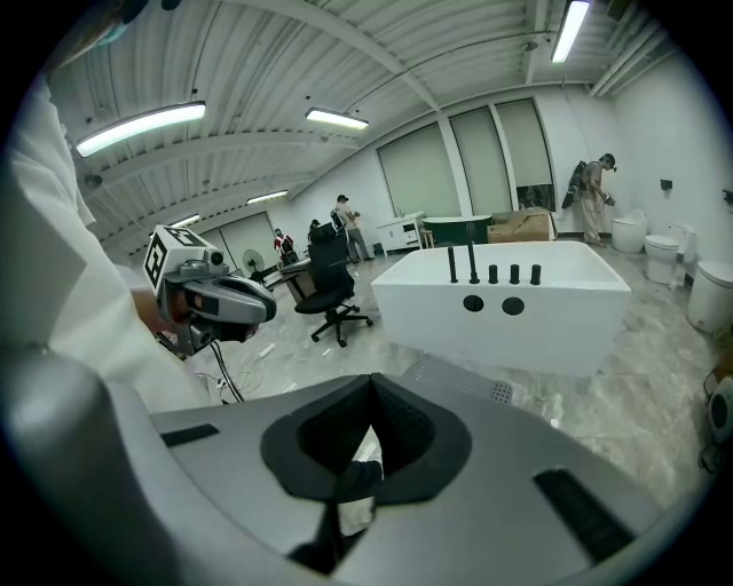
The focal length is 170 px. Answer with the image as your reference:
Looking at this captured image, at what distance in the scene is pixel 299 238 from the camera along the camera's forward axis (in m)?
5.81

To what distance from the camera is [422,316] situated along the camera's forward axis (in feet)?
3.59

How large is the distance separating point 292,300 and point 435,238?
10.080 ft

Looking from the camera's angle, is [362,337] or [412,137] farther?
[412,137]

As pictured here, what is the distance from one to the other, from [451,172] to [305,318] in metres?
3.80

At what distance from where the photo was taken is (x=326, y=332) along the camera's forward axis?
1.90m

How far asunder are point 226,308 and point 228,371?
8.073ft

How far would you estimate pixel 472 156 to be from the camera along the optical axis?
97.97 inches

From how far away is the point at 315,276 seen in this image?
75.56 inches

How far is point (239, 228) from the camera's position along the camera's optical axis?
4665 mm

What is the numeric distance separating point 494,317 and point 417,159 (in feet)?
12.33

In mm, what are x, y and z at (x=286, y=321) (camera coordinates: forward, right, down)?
(2506, -1291, 443)

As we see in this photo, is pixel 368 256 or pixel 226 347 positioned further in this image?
pixel 368 256

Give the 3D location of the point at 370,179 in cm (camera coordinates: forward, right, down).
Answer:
(379.0, 0.9, -279.0)

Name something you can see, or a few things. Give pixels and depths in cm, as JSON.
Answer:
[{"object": "mat", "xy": [465, 377], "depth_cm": 93.0}, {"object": "tub", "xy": [504, 303], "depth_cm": 72.0}]

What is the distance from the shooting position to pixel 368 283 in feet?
9.54

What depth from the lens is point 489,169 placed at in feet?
8.01
